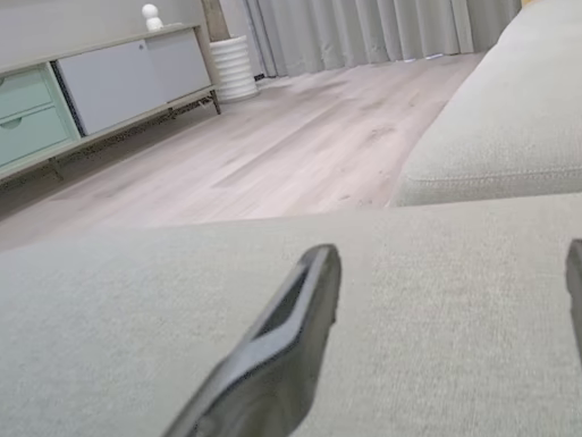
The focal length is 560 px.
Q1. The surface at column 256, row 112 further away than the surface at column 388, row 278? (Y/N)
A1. Y

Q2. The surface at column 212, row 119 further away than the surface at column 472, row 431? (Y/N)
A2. Y

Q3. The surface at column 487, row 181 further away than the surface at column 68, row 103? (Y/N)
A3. N

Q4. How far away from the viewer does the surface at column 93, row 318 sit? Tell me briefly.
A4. Estimated at 17.5 inches.

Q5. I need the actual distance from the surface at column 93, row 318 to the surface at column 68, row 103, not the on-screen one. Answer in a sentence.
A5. I'd say 90.7 inches.

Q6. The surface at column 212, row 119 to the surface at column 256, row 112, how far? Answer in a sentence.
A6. They're about 10.0 inches apart.

